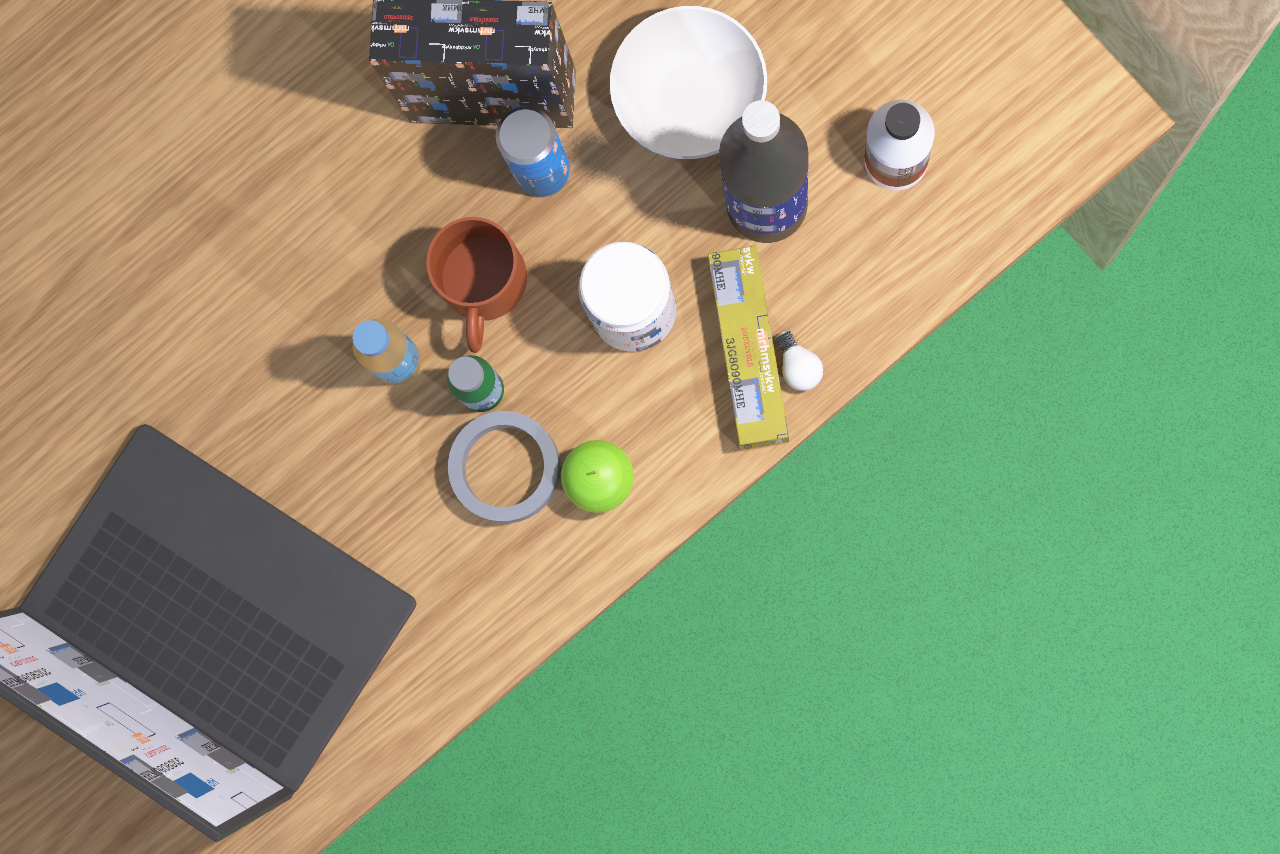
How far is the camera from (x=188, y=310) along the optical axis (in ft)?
6.91

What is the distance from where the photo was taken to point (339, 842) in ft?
9.33

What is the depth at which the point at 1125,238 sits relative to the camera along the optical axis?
8.811ft

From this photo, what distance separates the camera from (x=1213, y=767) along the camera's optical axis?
9.107ft

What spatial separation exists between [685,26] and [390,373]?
1.395 feet

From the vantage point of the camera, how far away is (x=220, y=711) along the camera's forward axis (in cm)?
204.5

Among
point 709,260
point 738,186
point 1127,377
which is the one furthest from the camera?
point 1127,377

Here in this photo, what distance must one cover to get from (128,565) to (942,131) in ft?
2.81

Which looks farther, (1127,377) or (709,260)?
(1127,377)

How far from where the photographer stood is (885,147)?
1.96 m

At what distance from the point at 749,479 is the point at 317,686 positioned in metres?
0.44

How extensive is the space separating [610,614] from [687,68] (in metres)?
0.95

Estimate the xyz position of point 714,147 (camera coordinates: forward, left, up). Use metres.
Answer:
(2.059, -0.069, 0.258)

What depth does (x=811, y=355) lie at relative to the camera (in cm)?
202.8

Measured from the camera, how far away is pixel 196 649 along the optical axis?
2.05m

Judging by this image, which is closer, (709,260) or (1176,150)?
(709,260)

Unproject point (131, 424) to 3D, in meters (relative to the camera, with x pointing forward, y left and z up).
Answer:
(2.097, 0.478, 0.002)
